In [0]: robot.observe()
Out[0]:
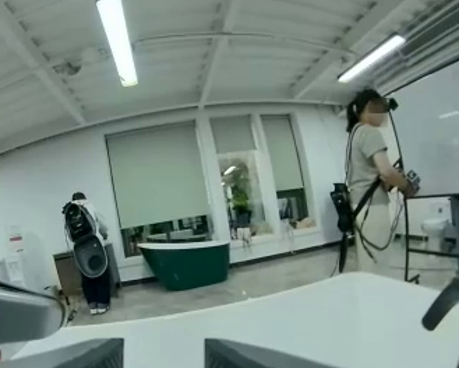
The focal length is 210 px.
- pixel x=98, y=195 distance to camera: 9 ft
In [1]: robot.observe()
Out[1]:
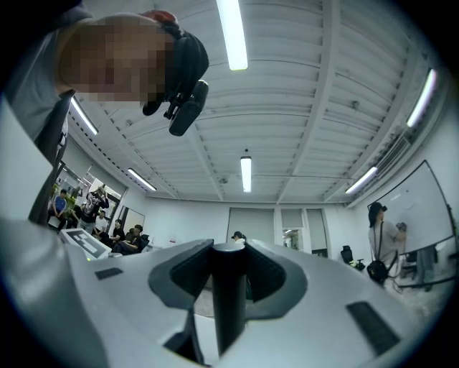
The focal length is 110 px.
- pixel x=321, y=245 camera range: 8 ft
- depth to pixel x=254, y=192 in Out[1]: 11 ft
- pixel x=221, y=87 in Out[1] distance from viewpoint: 4 ft
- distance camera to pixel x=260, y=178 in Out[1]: 9 ft
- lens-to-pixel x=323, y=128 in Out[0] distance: 14 ft
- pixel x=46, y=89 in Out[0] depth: 6 ft
